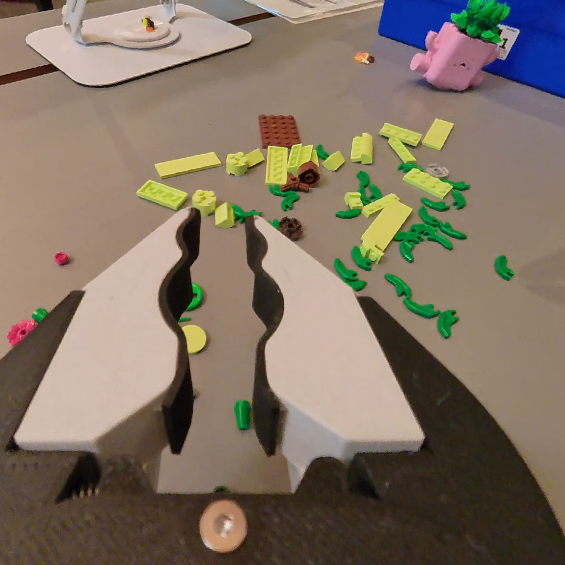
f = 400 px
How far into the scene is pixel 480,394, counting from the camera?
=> 20.9 centimeters
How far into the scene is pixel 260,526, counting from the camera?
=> 5.3 centimeters
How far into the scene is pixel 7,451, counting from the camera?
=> 5.9 centimeters
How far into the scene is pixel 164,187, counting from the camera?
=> 26.5 centimeters
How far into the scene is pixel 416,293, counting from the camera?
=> 24.4 centimeters
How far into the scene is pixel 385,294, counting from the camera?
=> 24.0 centimeters
